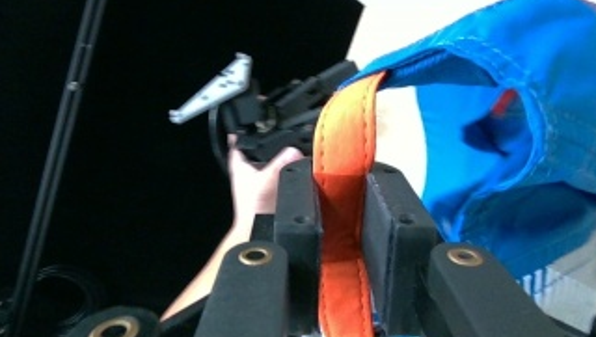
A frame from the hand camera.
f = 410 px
Query: Give the pixel coordinates of the orange strap.
Result: (341, 222)
Query: I'd like the distance from the camera to point (216, 203). Use centimetres. Digits only.
Result: 134.7
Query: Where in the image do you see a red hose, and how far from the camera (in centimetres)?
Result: not in frame
Query: Estimate depth: point (189, 237). Use centimetres. Digits only.
Result: 135.4
